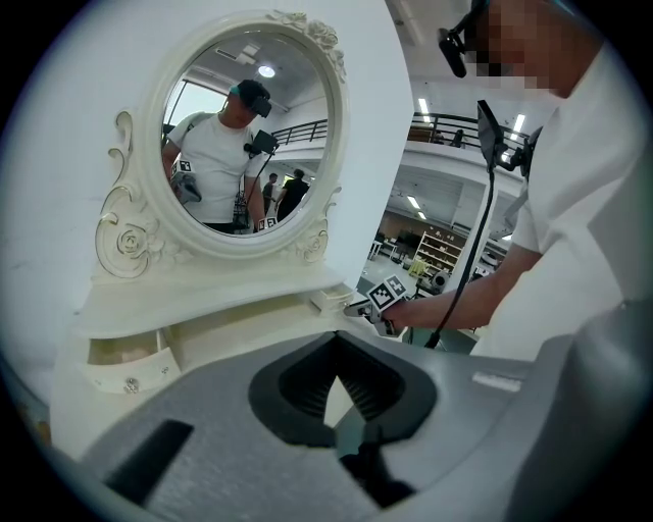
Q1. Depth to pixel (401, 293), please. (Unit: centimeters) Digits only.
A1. 37.8

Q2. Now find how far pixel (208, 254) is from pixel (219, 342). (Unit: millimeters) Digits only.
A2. 204

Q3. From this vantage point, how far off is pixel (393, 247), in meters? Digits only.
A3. 5.119

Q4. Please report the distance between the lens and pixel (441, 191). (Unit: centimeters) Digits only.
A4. 305.8

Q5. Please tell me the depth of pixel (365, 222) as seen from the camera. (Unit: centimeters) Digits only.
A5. 88.1

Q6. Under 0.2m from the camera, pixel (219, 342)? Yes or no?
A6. no

